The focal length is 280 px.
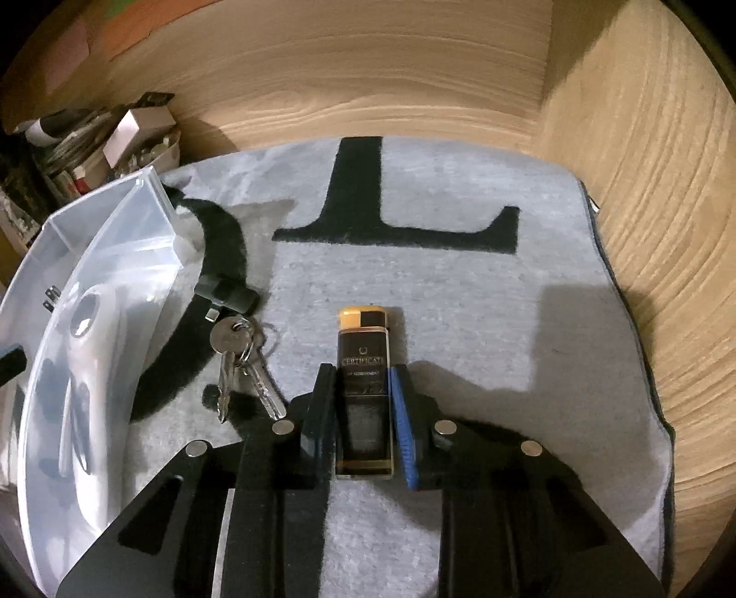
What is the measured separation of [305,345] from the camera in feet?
0.446

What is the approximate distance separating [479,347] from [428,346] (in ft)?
0.085

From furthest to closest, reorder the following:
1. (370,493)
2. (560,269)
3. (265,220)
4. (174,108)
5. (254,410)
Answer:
(174,108)
(265,220)
(560,269)
(254,410)
(370,493)

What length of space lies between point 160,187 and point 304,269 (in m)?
0.109

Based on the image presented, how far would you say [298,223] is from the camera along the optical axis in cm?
18.6

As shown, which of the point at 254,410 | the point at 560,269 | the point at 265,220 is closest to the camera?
the point at 254,410

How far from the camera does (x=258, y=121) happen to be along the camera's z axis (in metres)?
0.260

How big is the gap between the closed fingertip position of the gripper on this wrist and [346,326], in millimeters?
28

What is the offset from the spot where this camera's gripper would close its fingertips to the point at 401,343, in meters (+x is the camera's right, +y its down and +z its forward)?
(0.019, -0.018, 0.004)

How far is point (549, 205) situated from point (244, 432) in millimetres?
245

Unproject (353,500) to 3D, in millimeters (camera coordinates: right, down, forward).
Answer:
(-3, 79, 95)

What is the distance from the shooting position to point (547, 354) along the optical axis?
0.122 metres

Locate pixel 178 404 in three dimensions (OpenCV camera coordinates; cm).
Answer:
(-9.5, 5.1, 11.9)

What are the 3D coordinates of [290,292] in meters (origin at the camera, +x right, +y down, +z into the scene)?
(-0.039, -0.007, 0.154)

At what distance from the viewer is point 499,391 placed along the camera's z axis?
0.380 feet

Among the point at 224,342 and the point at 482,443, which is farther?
the point at 224,342

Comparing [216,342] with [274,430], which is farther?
[216,342]

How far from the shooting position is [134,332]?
14.3cm

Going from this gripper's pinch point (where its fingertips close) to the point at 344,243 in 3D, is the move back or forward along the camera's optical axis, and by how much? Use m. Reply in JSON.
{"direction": "forward", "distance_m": 0.043}

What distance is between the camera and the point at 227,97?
23.0 cm

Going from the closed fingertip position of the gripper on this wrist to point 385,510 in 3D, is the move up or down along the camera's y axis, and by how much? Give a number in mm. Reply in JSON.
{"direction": "down", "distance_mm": 45}

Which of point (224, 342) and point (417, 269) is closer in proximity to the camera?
point (224, 342)

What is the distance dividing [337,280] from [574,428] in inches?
5.88

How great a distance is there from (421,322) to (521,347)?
0.179 feet

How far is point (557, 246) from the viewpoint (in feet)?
0.525

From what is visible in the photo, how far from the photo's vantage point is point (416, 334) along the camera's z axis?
0.136 meters

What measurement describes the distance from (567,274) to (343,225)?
0.503ft
